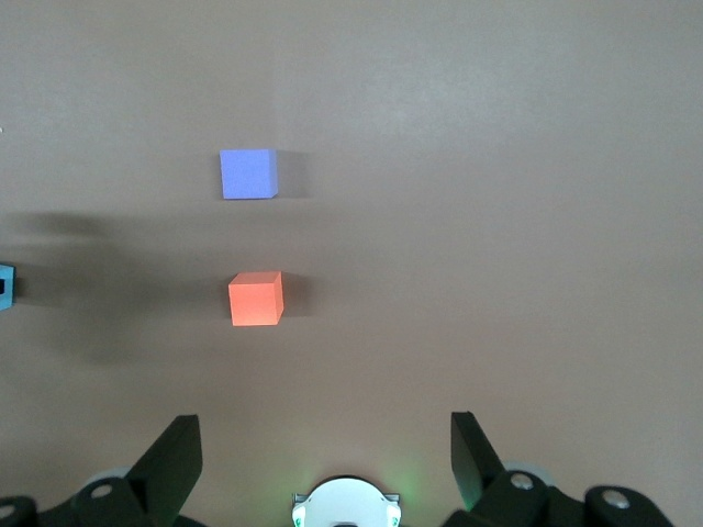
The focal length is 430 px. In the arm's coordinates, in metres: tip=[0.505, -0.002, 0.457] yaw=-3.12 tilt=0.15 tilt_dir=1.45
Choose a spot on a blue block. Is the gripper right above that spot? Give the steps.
Blue block: at (249, 170)
Going straight down, the gripper lands at: (349, 224)
Error right in the picture ≈ -0.120 m
Error up in the picture ≈ 0.080 m
Picture right, in the arm's axes = (cos(yaw), sin(yaw)) = (cos(-3.12), sin(-3.12)) = (-1.000, -0.022)
Picture up, in the arm's axes = (-sin(yaw), cos(yaw)) = (0.022, -1.000)
Move = error right × picture right + error up × picture up = -0.120 × (-1.000, -0.022) + 0.080 × (0.022, -1.000) = (0.122, -0.077) m
Target = tip + move = (0.505, -0.002) + (0.122, -0.077) = (0.627, -0.079) m
Distance to move = √(0.122² + (-0.077)²) = 0.144 m
Lined up (within 0.02 m)? 0.144 ≥ 0.02, so no
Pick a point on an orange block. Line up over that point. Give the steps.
Orange block: at (255, 291)
Going straight down, the gripper lands at: (349, 224)
Error right in the picture ≈ -0.126 m
Error up in the picture ≈ -0.078 m
Picture right, in the arm's axes = (cos(yaw), sin(yaw)) = (cos(-3.12), sin(-3.12)) = (-1.000, -0.022)
Picture up, in the arm's axes = (-sin(yaw), cos(yaw)) = (0.022, -1.000)
Move = error right × picture right + error up × picture up = -0.126 × (-1.000, -0.022) + (-0.078) × (0.022, -1.000) = (0.124, 0.081) m
Target = tip + move = (0.505, -0.002) + (0.124, 0.081) = (0.629, 0.079) m
Distance to move = √(0.124² + 0.081²) = 0.148 m
Lined up already (within 0.02 m)? 0.148 ≥ 0.02, so no
